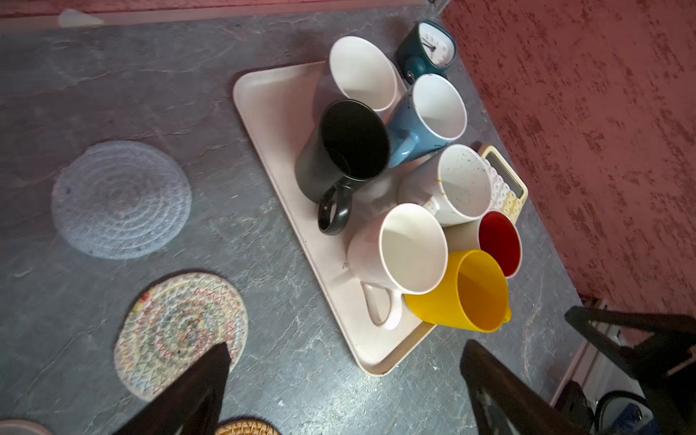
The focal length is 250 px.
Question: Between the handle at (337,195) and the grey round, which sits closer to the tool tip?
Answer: The handle.

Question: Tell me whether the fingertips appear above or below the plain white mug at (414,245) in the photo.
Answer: Below.

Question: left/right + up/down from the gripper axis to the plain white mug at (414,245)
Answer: Right by 3.1 inches and down by 2.4 inches.

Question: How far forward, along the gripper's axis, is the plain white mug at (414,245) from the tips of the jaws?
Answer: About 6.5 inches.

